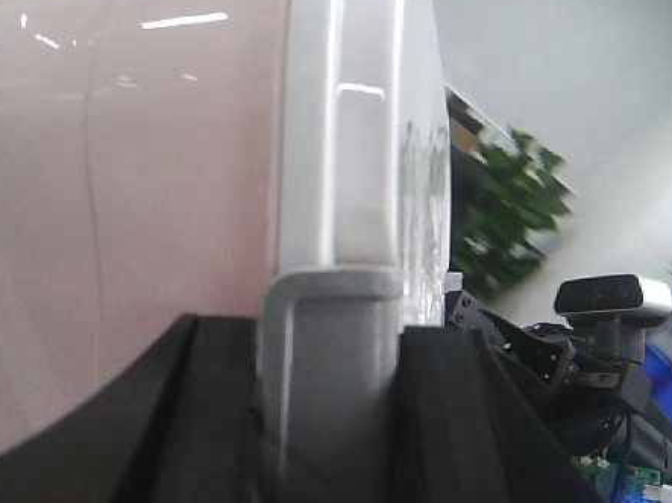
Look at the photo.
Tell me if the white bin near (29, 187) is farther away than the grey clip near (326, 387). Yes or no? yes
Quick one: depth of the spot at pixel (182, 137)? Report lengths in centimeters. 13.3 cm
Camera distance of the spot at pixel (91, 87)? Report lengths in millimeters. 138 mm
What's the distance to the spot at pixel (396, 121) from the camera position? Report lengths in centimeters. 11.3 cm
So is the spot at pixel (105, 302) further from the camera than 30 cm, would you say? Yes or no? no
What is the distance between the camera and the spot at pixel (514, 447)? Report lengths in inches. 3.6 in
